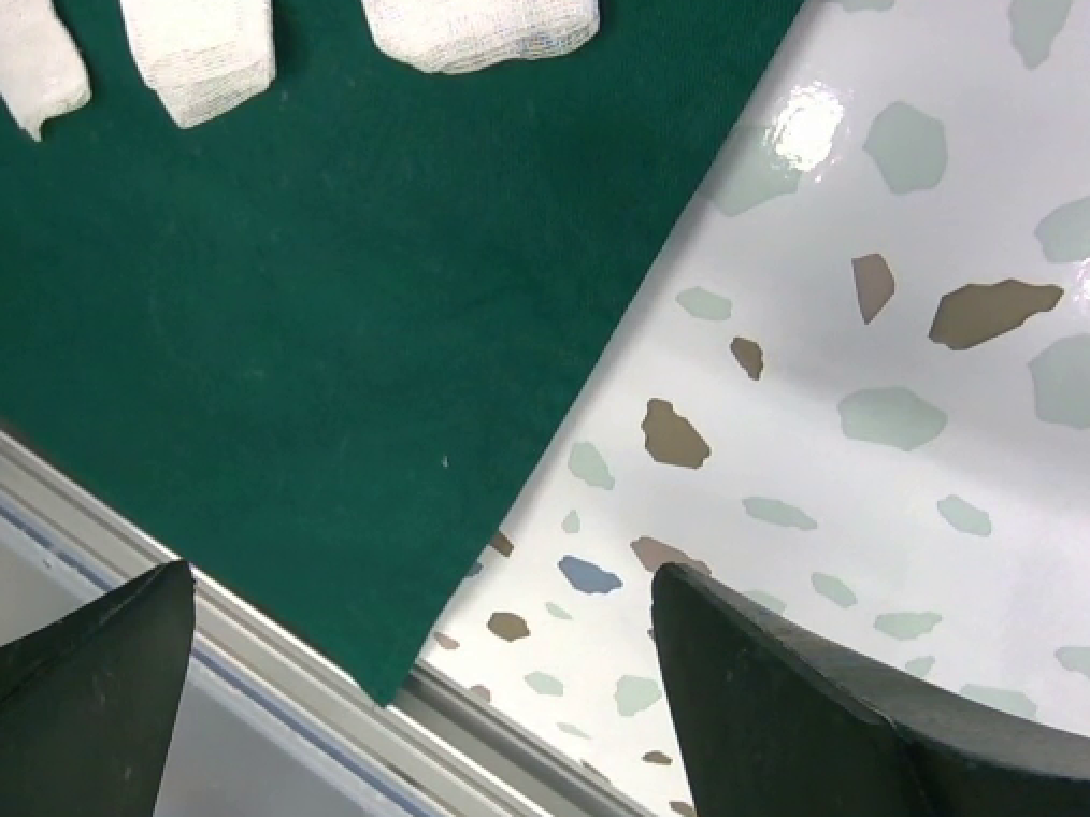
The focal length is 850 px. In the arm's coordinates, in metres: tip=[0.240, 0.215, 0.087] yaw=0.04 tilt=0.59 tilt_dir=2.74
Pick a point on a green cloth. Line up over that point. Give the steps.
Green cloth: at (306, 325)
Where the gripper would land: (589, 391)
Error right in the picture ≈ -0.084 m
Error up in the picture ≈ -0.005 m (measured parallel to the ground, though from here the point appears above the landing spot)
Picture right, in the arm's axes = (cos(yaw), sin(yaw)) = (cos(0.04), sin(0.04)) = (0.999, 0.040)
Picture up, in the arm's axes = (-sin(yaw), cos(yaw)) = (-0.040, 0.999)
Move = error right × picture right + error up × picture up = -0.084 × (0.999, 0.040) + (-0.005) × (-0.040, 0.999) = (-0.084, -0.008) m
Goal = tip + move = (0.240, 0.215) + (-0.084, -0.008) = (0.156, 0.207) m
Length of the move = √((-0.084)² + (-0.008)²) = 0.084 m
Lined up already (within 0.02 m)? 0.084 ≥ 0.02, so no
